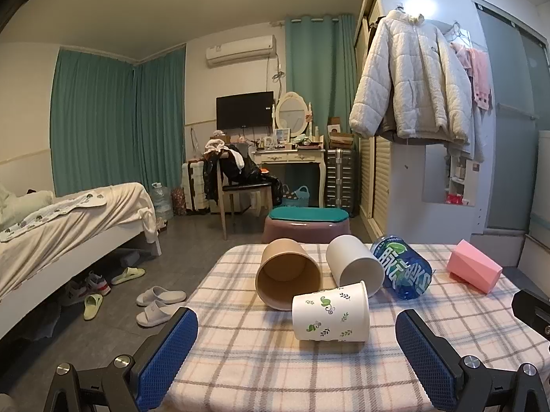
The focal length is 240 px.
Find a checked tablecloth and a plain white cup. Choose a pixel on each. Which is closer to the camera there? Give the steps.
Checked tablecloth: at (289, 370), depth ≈ 23.0 cm
Plain white cup: at (354, 265), depth ≈ 32.9 cm
Compare the depths: 23.0 < 32.9
Closer to the camera: checked tablecloth
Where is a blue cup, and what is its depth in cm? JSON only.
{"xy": [401, 273], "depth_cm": 31.5}
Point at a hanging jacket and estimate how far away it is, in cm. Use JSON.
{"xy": [413, 86], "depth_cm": 87.3}
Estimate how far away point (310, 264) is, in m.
0.346
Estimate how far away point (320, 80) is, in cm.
235.7
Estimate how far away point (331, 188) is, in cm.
241.8
